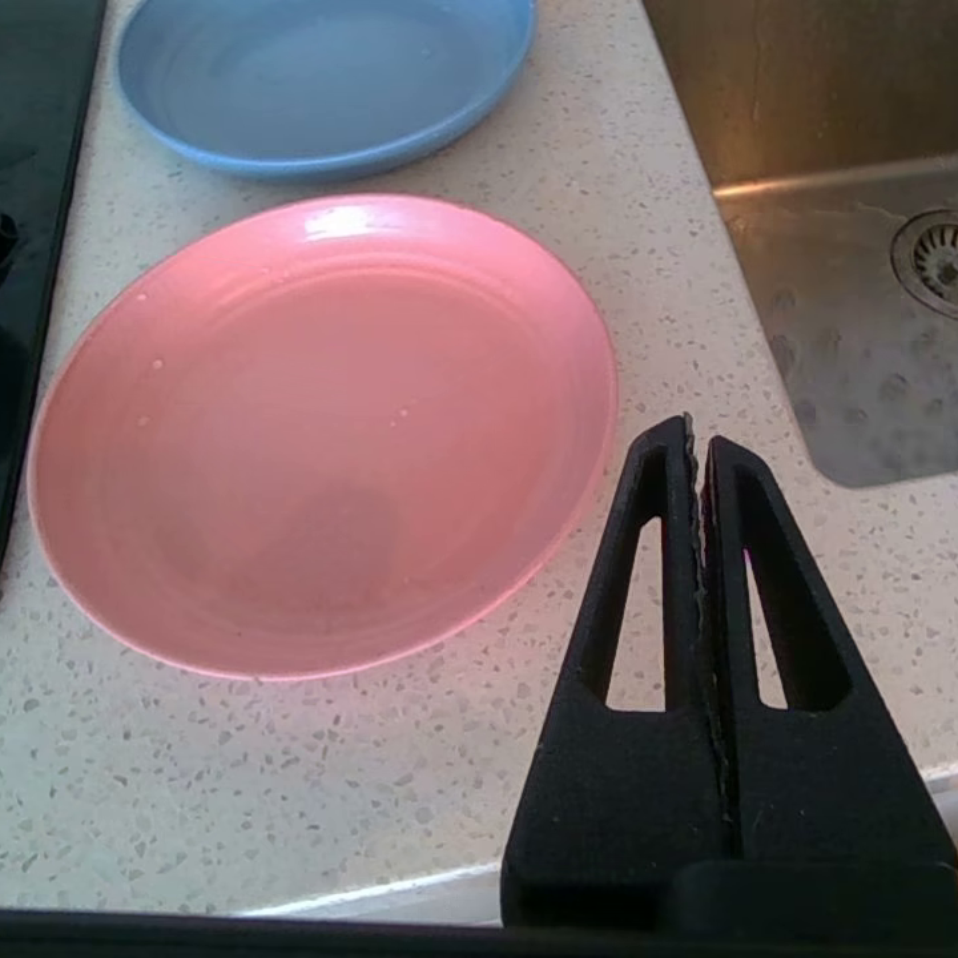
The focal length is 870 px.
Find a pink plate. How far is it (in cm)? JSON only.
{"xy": [327, 421], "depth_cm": 32.0}
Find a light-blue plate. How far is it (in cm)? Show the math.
Location: (286, 88)
Opposite edges: (121, 89), (506, 89)
Span in pixels = 506 - 121 = 385 px
Physical span: about 17.5 cm
Depth = focal length * physical span / span in pixels = 870 * 17.5 / 385 = 39.5 cm
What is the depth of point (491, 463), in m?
0.309
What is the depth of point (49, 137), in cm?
40.5
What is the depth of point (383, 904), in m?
0.249
